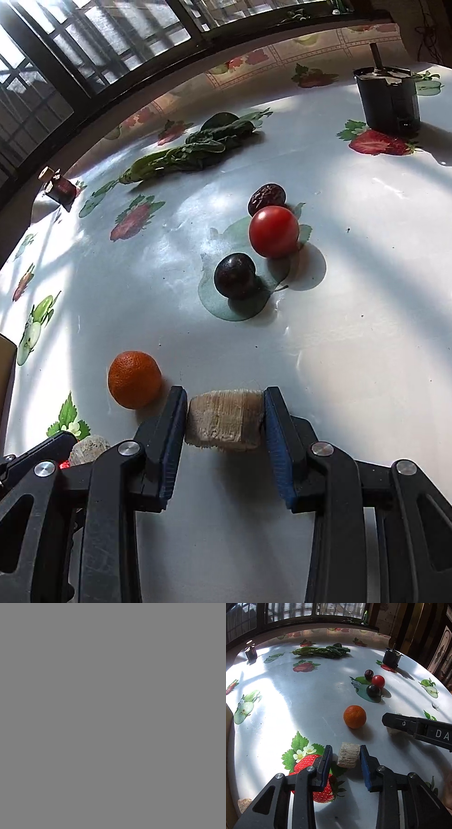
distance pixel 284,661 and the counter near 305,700 21.1 cm
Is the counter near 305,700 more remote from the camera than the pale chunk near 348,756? yes
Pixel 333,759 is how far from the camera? 12.0 cm
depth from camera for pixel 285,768 10.6 cm
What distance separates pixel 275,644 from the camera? 38.0 cm
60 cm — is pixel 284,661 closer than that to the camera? yes
